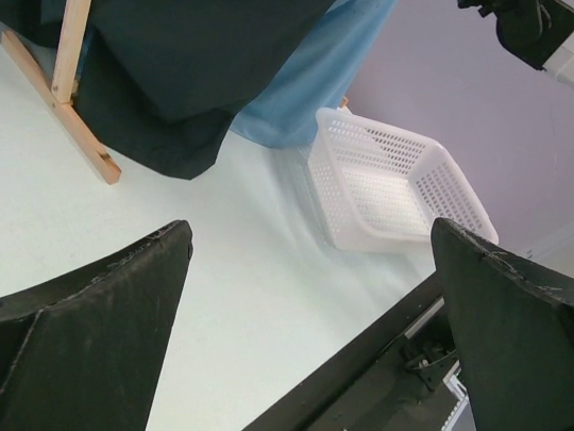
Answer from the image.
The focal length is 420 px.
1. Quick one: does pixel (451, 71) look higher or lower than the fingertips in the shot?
higher
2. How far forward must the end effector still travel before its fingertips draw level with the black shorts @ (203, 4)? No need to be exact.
35 centimetres
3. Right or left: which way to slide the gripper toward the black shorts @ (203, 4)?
left
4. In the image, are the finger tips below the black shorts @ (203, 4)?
yes
